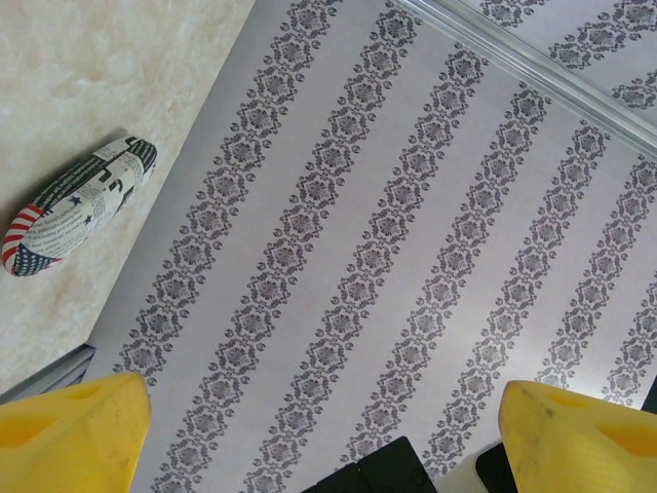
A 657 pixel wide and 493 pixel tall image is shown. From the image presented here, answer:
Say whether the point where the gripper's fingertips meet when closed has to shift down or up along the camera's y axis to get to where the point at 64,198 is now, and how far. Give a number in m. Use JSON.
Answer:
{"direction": "up", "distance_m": 0.069}

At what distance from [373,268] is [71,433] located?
623 mm

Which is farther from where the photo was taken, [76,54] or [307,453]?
[307,453]

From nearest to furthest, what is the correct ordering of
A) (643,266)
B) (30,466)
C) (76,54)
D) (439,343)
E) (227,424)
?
(30,466) → (76,54) → (227,424) → (439,343) → (643,266)

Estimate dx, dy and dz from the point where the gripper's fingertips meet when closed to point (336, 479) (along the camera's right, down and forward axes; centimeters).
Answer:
(0.5, 6.2, 7.6)

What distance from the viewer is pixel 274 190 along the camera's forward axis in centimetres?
64.8

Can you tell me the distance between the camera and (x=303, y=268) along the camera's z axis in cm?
66.0

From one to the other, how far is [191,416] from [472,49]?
0.768m

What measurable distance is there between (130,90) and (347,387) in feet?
1.780

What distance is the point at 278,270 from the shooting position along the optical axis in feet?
2.148

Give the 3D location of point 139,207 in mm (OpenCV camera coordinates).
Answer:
(-231, -53, 509)

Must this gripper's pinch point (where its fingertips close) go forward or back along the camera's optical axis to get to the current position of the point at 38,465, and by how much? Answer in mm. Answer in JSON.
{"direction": "back", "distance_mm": 33}

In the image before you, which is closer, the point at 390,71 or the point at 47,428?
the point at 47,428

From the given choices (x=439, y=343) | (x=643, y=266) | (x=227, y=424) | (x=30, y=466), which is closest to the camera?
(x=30, y=466)

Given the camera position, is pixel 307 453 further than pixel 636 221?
No

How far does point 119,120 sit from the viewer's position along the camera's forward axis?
0.345 metres

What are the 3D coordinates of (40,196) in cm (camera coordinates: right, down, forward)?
(-18.5, -3.5, 26.3)

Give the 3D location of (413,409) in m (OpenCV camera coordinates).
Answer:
(0.159, 0.277, 0.700)

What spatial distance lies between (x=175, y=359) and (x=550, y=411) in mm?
642

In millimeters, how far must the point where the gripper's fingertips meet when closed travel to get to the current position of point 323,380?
609

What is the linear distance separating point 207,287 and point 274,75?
352 mm

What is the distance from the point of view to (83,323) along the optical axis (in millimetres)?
504

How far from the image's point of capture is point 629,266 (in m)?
0.744

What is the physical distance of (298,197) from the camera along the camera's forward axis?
654mm

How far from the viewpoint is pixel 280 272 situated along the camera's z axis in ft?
2.150

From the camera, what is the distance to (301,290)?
66.2 cm

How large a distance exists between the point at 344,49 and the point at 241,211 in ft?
1.019
